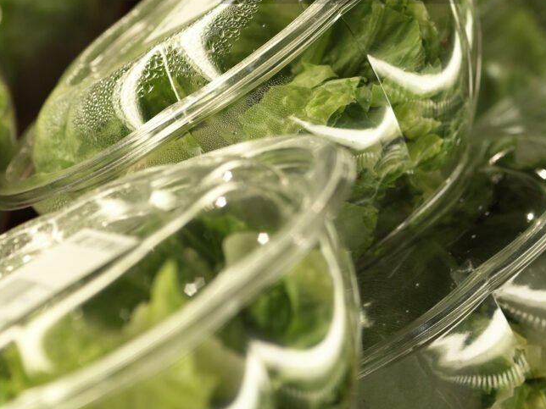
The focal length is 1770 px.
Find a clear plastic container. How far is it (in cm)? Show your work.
Position in the image: (285, 60)
Endpoints: (1, 177), (470, 3)
Apparent span = √((470 − 1)² + (177 − 3)²) = 500 px
Actual span ≈ 16.1 cm
Depth = focal length × actual span / apparent span = 1770 × 16.1 / 500 = 57.0 cm
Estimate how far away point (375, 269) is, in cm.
58.9
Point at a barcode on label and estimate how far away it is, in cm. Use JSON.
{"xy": [26, 289], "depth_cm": 50.1}
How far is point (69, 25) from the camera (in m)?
0.711
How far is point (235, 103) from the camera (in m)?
0.547
